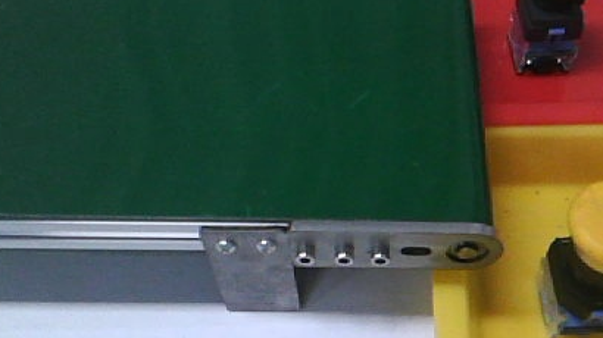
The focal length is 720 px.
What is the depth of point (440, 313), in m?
0.295
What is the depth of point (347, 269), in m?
0.342
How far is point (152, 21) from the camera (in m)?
0.327
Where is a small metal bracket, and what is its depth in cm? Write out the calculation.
Pixel: (252, 259)
Endpoints: (212, 268), (293, 268)
Size in the image = 293 − 212 = 81 px
True size ≈ 3.3 cm
Distance = focal length × true size / size in the image = 720 × 3.3 / 81 = 29.3 cm
